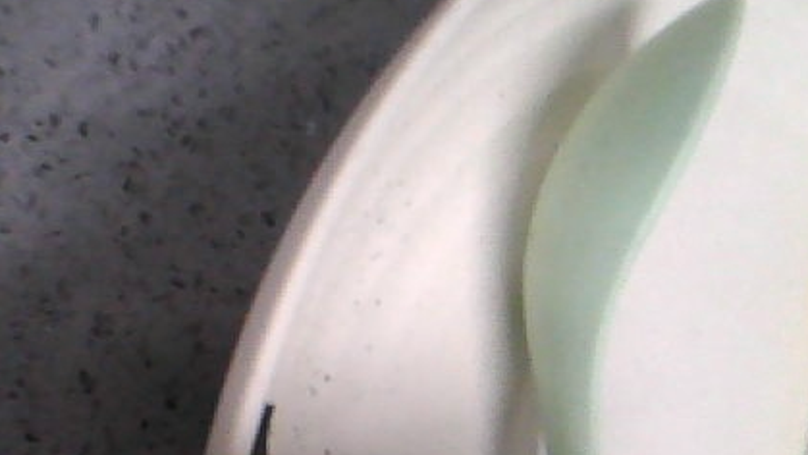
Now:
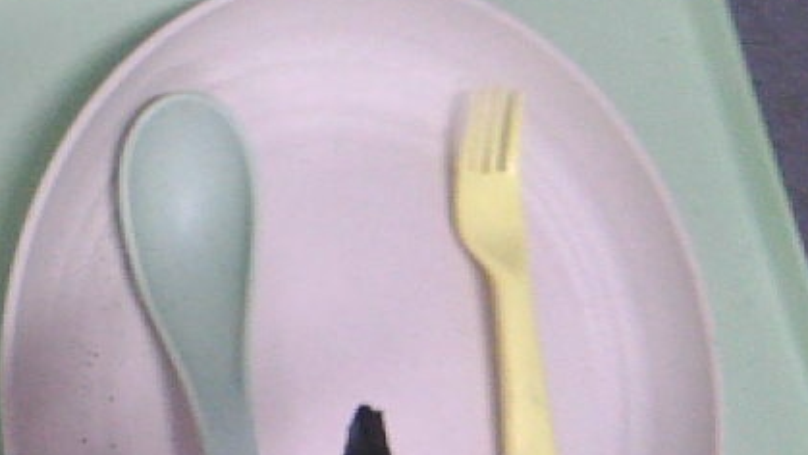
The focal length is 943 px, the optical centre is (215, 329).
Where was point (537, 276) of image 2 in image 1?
out of view
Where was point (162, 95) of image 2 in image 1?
out of view
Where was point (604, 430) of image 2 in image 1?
out of view
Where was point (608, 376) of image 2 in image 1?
out of view
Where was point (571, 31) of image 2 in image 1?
out of view
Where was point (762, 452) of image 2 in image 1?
out of view
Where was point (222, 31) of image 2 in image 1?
out of view
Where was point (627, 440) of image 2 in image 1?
out of view
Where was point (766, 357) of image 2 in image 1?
out of view
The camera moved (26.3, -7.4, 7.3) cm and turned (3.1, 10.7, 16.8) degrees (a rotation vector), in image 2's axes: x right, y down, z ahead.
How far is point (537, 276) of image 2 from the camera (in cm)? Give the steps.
Match in image 1: out of view, so can't triangulate
Depth by eye ≈ 31.0 cm
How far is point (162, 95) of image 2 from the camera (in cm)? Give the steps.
Match in image 1: out of view, so can't triangulate
Depth by eye ≈ 25.0 cm
